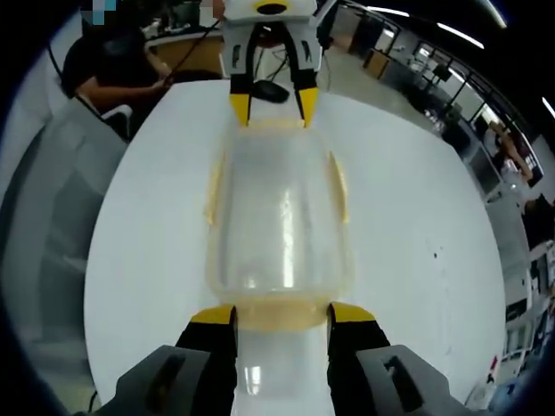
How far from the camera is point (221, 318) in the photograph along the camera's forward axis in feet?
0.27

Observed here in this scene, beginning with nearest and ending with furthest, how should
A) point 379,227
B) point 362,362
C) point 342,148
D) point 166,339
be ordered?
1. point 362,362
2. point 166,339
3. point 379,227
4. point 342,148

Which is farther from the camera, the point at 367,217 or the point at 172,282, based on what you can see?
the point at 367,217

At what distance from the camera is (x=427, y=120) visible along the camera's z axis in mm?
2806

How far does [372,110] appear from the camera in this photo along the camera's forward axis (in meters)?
0.49

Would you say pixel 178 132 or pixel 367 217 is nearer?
pixel 367 217

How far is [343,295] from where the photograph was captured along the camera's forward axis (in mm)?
207

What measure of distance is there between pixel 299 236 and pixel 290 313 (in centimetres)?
9.9

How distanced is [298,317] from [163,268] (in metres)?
0.17

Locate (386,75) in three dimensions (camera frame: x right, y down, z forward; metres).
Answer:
(2.521, -3.178, 3.068)

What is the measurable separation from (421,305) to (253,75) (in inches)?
15.70

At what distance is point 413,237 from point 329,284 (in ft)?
0.64

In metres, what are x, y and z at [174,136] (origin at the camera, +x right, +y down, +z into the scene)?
(-0.190, -0.133, 0.293)

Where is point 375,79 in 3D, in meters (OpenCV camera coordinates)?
(2.257, -3.044, 3.218)

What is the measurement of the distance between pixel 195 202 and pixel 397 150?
1.544 ft

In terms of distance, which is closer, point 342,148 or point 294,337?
point 294,337

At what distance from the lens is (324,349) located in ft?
0.56

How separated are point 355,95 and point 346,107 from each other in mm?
2542

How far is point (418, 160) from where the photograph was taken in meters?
0.40

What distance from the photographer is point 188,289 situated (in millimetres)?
183

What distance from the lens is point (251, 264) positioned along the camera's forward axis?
17.9 cm

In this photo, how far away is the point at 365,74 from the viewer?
3244mm

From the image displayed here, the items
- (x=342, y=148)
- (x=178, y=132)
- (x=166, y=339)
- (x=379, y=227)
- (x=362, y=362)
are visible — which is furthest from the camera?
(x=342, y=148)
